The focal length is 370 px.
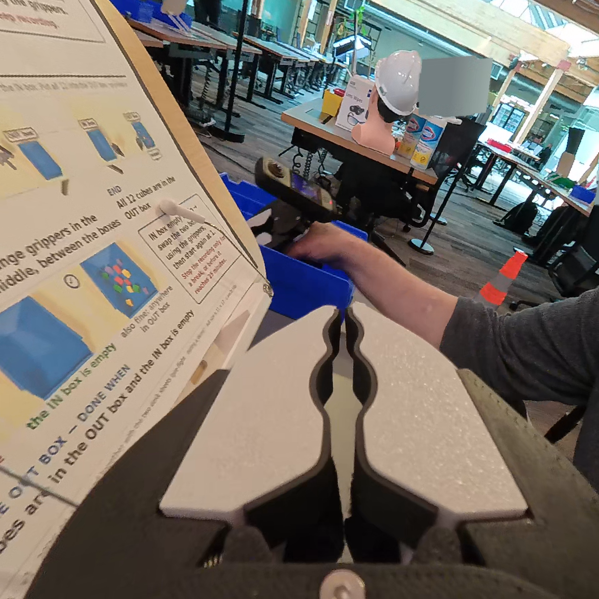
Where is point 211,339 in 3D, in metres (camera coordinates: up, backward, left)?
(-0.027, -0.241, 0.053)

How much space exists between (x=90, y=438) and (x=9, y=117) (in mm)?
141

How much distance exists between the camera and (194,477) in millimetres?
68

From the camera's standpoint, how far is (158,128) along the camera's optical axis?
28.4cm

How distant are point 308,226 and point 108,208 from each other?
362 mm

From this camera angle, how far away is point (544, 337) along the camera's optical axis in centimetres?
44.3

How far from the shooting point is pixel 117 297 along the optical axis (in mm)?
196

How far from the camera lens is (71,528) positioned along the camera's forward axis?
62 millimetres

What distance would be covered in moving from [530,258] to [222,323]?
4.842 m

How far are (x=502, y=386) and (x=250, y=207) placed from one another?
52.9 centimetres

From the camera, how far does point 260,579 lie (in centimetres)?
4.8

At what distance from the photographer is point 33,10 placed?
0.727ft

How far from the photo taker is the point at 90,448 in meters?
0.153

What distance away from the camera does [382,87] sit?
5.327 feet

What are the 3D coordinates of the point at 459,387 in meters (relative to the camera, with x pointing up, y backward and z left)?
(-0.021, -0.083, -0.038)

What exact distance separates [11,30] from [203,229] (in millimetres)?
126

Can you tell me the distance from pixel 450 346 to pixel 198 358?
40.2 cm

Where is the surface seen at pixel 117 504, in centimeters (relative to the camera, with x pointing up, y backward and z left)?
(-3.6, -6.5, 3.1)
